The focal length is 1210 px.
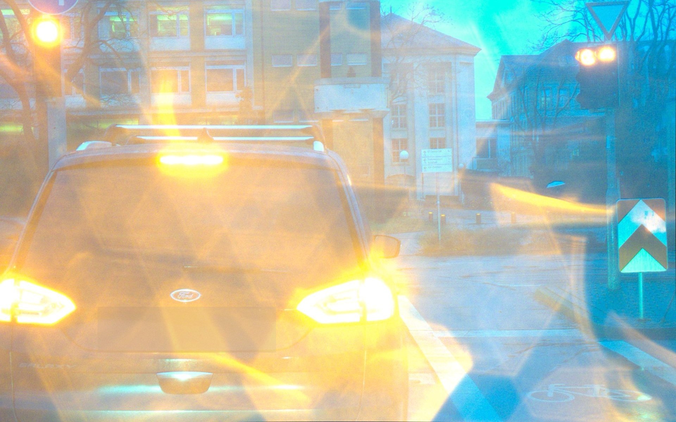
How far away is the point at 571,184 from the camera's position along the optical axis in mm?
12585

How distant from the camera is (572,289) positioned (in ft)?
41.1

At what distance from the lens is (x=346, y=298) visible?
477cm

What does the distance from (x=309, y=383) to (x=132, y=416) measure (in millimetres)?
699

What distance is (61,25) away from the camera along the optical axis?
12.6 m

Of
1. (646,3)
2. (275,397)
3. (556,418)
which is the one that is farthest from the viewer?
(646,3)

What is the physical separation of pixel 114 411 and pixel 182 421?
10.6 inches

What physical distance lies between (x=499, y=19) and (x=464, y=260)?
424 centimetres

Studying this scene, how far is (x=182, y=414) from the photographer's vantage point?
4.68 m

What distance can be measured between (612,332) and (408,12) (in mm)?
5459

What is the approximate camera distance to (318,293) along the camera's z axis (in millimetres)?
4739

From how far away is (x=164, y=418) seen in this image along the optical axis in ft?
15.2

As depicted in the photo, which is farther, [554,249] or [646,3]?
[646,3]

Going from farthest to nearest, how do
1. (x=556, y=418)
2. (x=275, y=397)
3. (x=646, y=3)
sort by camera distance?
(x=646, y=3), (x=556, y=418), (x=275, y=397)

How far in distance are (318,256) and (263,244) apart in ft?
0.72

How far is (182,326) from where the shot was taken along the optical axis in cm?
472

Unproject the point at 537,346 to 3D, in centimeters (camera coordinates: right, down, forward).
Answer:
(209, 145, 1253)

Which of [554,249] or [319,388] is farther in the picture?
[554,249]

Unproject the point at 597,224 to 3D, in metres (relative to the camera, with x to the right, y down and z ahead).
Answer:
(2.72, 0.19, 12.52)

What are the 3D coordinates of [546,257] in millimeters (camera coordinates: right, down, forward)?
(2206, 531, 12596)

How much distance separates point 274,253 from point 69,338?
0.85 m

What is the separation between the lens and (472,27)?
1577 cm

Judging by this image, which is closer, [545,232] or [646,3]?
[545,232]
